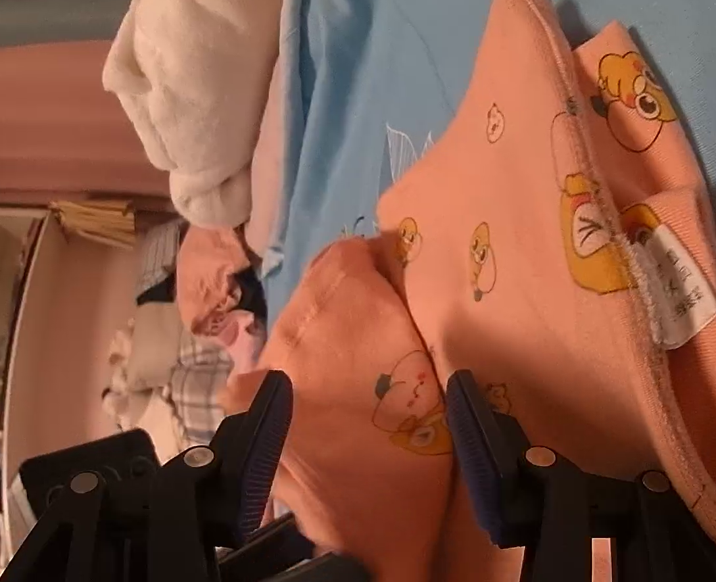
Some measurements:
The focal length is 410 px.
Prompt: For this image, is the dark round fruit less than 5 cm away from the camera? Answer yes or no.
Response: No dark round fruit in view.

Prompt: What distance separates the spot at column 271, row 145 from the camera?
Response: ~41.6 cm.

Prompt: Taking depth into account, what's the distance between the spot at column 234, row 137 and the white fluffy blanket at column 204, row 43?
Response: ~13.9 cm.

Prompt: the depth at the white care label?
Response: ~6.2 cm.

